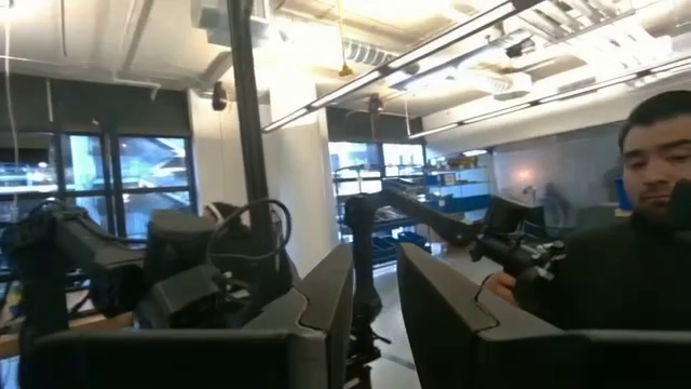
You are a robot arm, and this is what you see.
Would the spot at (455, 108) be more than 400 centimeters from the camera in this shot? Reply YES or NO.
YES
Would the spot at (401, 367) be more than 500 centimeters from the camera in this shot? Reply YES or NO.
NO
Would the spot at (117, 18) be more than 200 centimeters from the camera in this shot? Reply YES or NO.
YES
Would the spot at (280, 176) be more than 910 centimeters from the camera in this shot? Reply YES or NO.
NO
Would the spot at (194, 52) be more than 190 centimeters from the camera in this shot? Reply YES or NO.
YES
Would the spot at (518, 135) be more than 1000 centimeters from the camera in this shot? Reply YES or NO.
NO
